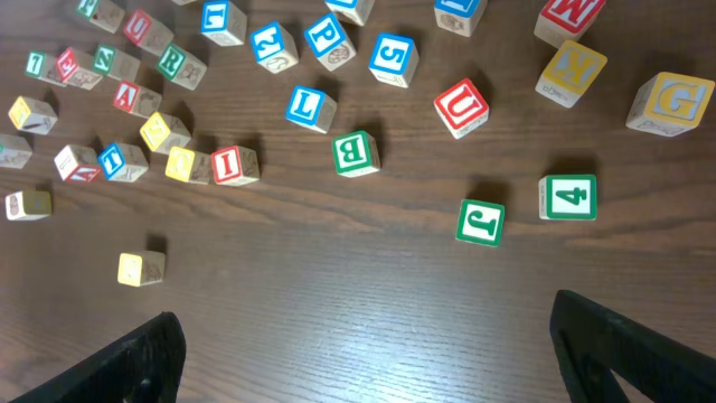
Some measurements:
Shift needed to aim at the yellow-topped cube at [577, 63], excluding any forward motion?

15.1 centimetres right and 5.4 centimetres up, roughly.

So how far away from us is the white blue-L cube at [329, 43] in this picture?

Roughly 30.5 centimetres.

Which side of the fingers is the white blue-L cube at [329, 43] on, and how far over?

Maybe 2.3 centimetres left.

As the gripper's camera sees it, which way, up or down, to aim at the white blue-L cube at [329, 43]?

Go up to aim at the white blue-L cube at [329, 43].

I need the distance between the fingertips and the blue-lettered cube at [311, 108].

About 24.3 centimetres.

